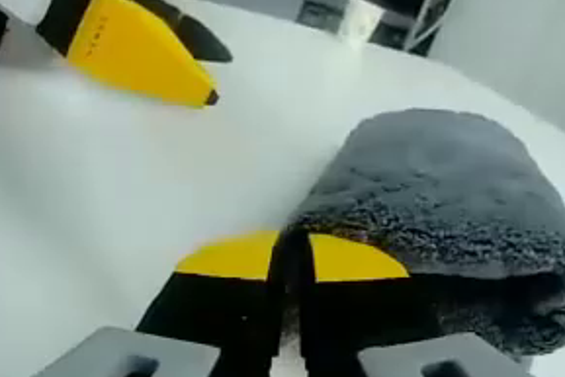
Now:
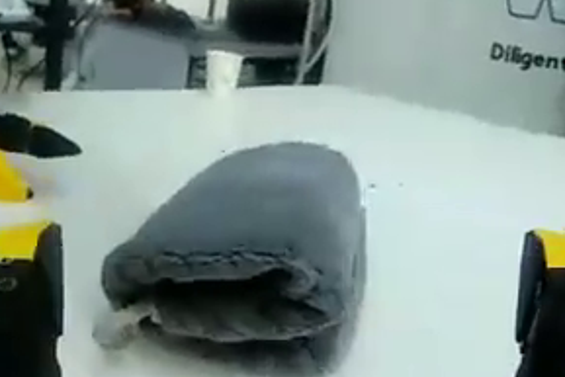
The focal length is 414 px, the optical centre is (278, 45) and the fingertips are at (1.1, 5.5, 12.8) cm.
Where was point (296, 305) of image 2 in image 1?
[539, 321]
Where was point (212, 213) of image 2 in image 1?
[438, 182]
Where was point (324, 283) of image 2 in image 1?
out of view
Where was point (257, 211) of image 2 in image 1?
[491, 191]
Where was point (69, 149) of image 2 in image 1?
[219, 54]
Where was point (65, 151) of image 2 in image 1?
[215, 55]
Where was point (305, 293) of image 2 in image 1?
[560, 308]
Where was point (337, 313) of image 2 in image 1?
out of view
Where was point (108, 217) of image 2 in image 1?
[251, 149]
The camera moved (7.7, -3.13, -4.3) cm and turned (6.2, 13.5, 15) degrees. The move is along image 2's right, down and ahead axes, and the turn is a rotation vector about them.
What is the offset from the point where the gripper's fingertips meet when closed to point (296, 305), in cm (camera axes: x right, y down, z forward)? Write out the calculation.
In image 1: (539, 321)
Lens distortion: too large to triangulate
Depth ≈ 14.4 cm
Right of the camera ≈ 0.7 cm
Down from the camera ≈ 10.6 cm
Offset = (right, down, depth) - fingertips = (0.7, 10.6, 14.4) - (1.1, 5.5, 12.8) = (-0.4, 5.1, 1.6) cm
Between the fingers? no
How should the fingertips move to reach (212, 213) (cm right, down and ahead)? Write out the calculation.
In image 1: (438, 182)
Lens distortion: too large to triangulate
Depth ≈ 18.3 cm
Right of the camera ≈ -3.1 cm
Down from the camera ≈ 8.0 cm
Offset = (right, down, depth) - fingertips = (-3.1, 8.0, 18.3) - (1.1, 5.5, 12.8) = (-4.2, 2.5, 5.5) cm
Between the fingers? no
